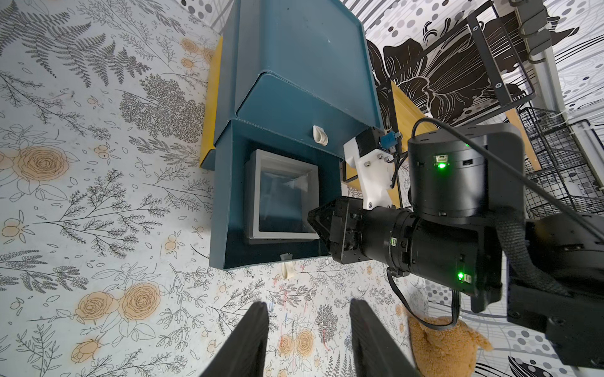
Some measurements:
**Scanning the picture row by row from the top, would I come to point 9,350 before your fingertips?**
no

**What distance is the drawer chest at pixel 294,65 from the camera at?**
216 mm

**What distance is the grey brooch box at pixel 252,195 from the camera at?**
281 mm

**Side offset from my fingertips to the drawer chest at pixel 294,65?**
11 mm left

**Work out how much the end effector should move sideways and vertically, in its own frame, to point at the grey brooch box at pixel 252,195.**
71 mm left, then 45 mm down

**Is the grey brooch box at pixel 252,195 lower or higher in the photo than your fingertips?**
higher

